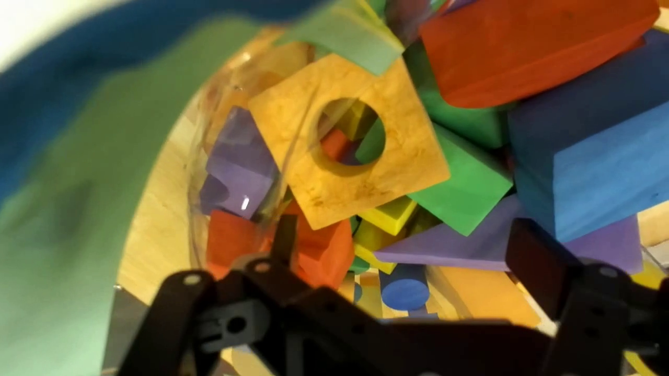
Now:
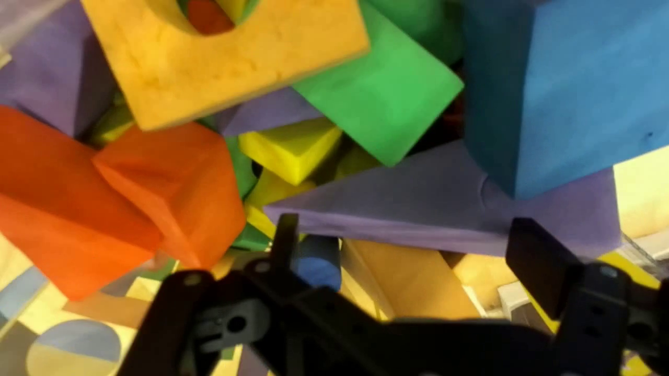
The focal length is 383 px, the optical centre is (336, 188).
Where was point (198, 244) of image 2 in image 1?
[332, 280]
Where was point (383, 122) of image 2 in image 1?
[460, 208]
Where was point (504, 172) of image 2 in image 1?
[547, 227]
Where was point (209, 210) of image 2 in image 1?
[338, 258]
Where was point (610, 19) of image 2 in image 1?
[606, 146]
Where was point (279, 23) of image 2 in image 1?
[394, 168]
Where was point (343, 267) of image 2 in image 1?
[430, 284]
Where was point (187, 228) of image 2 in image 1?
[327, 273]
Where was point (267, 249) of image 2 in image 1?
[369, 270]
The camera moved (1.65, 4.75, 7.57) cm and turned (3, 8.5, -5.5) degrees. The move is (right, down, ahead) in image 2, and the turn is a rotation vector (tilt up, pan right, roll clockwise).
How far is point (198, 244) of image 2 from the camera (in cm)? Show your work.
Match in image 1: (332, 280)
Lens distortion: small
Without the rotation = (332, 280) rotated by (-3, -8.5, 5.5) degrees = (264, 299)
Disparity in x = 264 - 198 = 66 px
Pixels from centre = 264 - 336 = -72 px
Depth = (focal length × move right - pixels from centre × move ahead) / disparity = (383 × 1.65 - (-72) × 7.57) / 66 = (631.95 - (-545.04)) / 66 = 1176.99 / 66 = 17.8 cm
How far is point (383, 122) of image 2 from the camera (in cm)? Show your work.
Match in image 1: (460, 208)
Lens distortion: small
Without the rotation = (460, 208) rotated by (-3, -8.5, 5.5) degrees = (397, 236)
Disparity in y = 236 - 122 = 114 px
Pixels from centre = 236 - 188 = 48 px
Depth = (focal length × move down - pixels from centre × move ahead) / disparity = (383 × 4.75 - 48 × 7.57) / 114 = (1819.25 - 363.36) / 114 = 1455.89 / 114 = 12.8 cm
